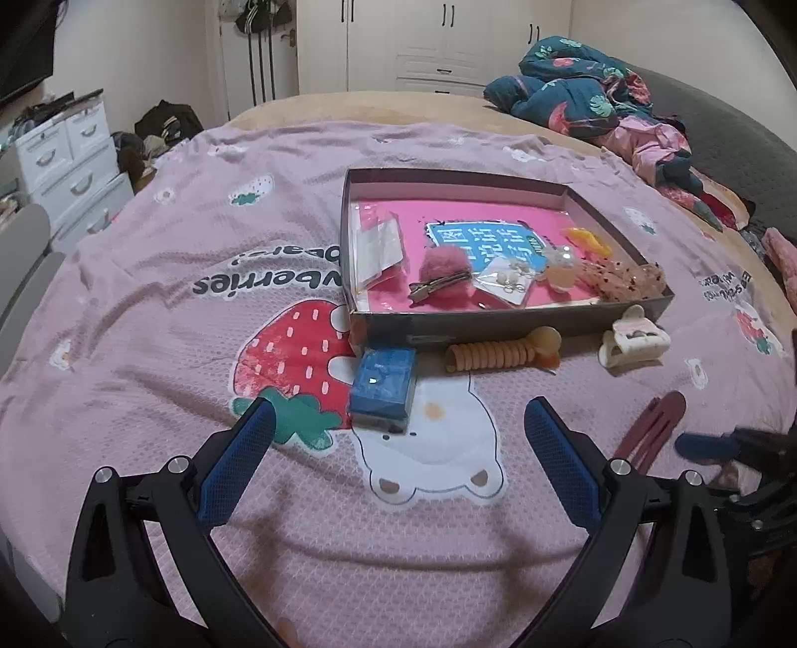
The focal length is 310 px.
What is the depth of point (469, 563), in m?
0.106
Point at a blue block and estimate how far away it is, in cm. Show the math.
Position in the image: (383, 388)
Endpoints: (354, 379), (413, 389)
Apparent span = sqrt((413 - 354)**2 + (389 - 379)**2) = 60 px
Real span ~ 3.1 cm
Distance from the camera = focal length * real span / apparent span = 310 * 3.1 / 60 = 16.0 cm
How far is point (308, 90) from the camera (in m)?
1.925
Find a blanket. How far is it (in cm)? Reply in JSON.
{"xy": [568, 88], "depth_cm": 83.0}
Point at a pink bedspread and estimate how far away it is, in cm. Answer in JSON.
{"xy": [438, 536], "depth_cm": 11.6}
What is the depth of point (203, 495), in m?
0.055
